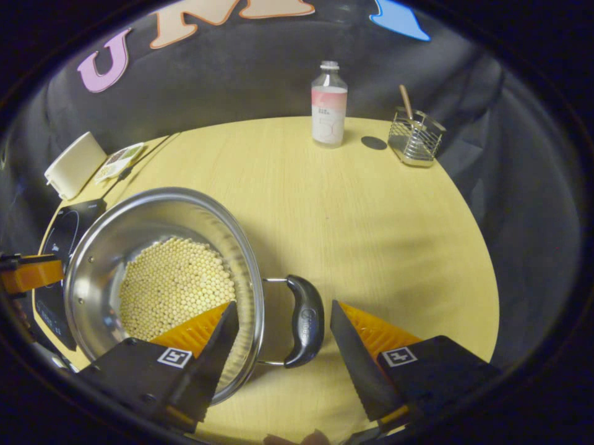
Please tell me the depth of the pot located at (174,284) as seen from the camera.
19.5 centimeters
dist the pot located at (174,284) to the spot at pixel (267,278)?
12.0 centimeters
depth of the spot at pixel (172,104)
36.1 centimeters
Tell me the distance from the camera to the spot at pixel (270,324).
17.6 centimeters
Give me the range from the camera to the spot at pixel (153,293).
18.5 centimeters
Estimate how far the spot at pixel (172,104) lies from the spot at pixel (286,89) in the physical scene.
30.7 centimeters
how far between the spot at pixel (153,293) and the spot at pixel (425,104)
71.6 centimeters
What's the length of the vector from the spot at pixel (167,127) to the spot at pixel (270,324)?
61.5 centimeters
